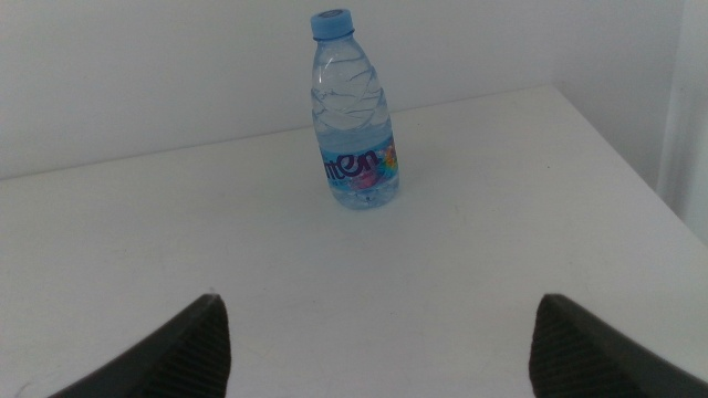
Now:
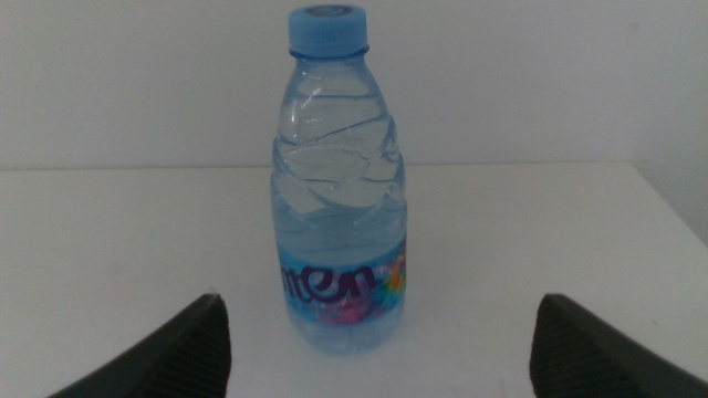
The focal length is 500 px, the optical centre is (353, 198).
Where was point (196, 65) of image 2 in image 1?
[242, 64]
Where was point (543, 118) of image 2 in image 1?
[486, 62]
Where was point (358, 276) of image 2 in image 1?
[368, 157]
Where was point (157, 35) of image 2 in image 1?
[214, 48]
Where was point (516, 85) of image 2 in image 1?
[461, 42]
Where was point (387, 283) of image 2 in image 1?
[385, 161]
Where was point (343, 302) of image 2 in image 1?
[361, 174]
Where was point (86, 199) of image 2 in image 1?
[184, 166]
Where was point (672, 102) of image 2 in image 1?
[573, 35]
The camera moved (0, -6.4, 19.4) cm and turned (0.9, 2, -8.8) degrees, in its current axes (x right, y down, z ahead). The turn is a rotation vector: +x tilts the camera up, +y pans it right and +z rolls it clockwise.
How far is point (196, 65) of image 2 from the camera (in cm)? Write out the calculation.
Same point in image 1: (242, 64)
Lens distortion: small
With the camera's turn undone = (242, 64) rotated by (-0.9, -2, 8.8) degrees = (245, 55)
Shift in x = 245 - 196 = 49 px
Pixels from centre = 245 - 353 = -108 px
Depth = (focal length * move right - pixels from centre * move ahead) / shift = (500 * 0 - (-108) * 19.4) / 49 = (0 - (-2095.2)) / 49 = 2095.2 / 49 = 42.8 cm
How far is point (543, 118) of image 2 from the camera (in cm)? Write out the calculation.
Same point in image 1: (486, 62)
Lens distortion: small
With the camera's turn undone = (486, 62) rotated by (-0.9, -2, 8.8) degrees = (485, 92)
Shift in x = 485 - 543 = -58 px
Pixels from centre = 485 - 353 = 132 px
Depth = (focal length * move right - pixels from centre * move ahead) / shift = (500 * 0 - 132 * 19.4) / (-58) = (0 - 2560.8) / (-58) = -2560.8 / (-58) = 44.2 cm
